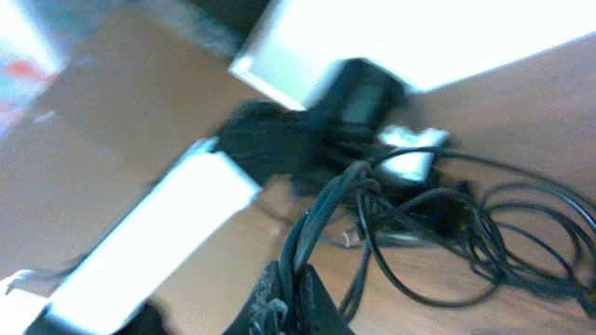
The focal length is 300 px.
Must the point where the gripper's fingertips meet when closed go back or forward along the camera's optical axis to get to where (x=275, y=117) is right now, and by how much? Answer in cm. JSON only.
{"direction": "forward", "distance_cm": 13.3}

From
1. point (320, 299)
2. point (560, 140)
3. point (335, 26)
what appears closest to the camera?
point (320, 299)

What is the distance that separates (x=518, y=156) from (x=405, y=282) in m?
0.245

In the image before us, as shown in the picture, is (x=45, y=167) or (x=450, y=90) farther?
(x=45, y=167)

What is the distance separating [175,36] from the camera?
94.4 centimetres

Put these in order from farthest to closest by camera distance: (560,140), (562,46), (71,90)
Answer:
(71,90)
(562,46)
(560,140)

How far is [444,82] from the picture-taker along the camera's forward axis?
0.609 m

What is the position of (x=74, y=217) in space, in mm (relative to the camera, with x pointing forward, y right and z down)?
(786, -579, 132)

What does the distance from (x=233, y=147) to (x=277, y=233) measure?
76.4 cm

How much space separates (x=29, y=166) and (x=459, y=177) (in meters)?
0.980

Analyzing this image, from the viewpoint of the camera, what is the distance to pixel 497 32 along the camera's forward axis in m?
0.515

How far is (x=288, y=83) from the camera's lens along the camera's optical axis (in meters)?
0.880

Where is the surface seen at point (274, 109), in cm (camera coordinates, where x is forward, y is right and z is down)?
(23.0, -1.6, -4.4)

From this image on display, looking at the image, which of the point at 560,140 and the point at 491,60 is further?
the point at 491,60

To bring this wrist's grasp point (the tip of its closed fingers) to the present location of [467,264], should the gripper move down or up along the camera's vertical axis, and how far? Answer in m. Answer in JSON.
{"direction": "down", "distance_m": 0.097}

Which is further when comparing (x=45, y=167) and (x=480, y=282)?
(x=45, y=167)

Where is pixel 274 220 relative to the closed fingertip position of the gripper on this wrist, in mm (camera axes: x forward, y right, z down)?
(920, -71, 143)

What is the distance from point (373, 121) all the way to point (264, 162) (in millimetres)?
95

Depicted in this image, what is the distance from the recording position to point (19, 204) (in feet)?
2.439

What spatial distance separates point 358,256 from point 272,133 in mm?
445

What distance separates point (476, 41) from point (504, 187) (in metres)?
0.294

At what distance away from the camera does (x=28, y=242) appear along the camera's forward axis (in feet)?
2.438

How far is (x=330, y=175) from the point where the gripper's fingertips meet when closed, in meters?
0.155

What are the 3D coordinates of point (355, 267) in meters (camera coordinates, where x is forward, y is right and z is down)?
(0.586, 0.116, 0.195)

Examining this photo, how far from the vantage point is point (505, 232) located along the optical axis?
0.383 m

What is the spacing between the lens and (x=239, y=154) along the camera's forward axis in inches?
8.63

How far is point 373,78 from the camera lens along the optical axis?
9.48 inches
